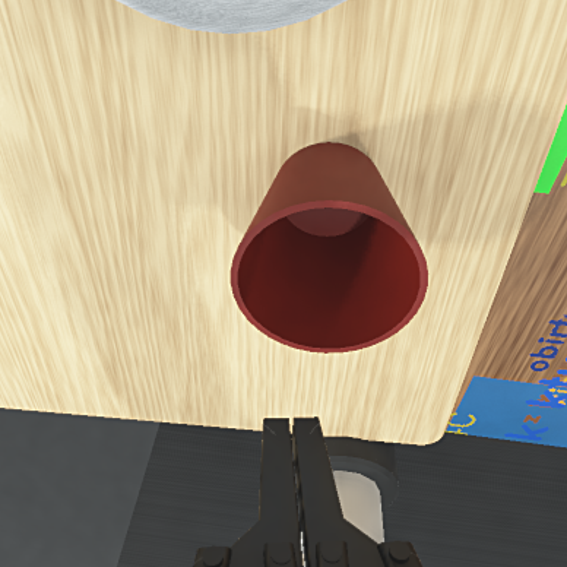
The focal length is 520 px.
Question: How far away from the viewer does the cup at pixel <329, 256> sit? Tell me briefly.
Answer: Roughly 270 millimetres.

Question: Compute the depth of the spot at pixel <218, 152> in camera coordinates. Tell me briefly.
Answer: It's about 258 millimetres away.

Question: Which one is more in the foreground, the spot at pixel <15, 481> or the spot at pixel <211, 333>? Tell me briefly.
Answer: The spot at pixel <211, 333>.

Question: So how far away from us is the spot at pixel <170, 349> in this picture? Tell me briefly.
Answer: Close to 352 millimetres.

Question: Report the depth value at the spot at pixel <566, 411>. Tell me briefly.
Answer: Looks like 363 millimetres.

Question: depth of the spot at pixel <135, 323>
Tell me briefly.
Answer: Roughly 339 millimetres from the viewpoint.

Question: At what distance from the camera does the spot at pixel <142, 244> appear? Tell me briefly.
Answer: The depth is 297 millimetres.

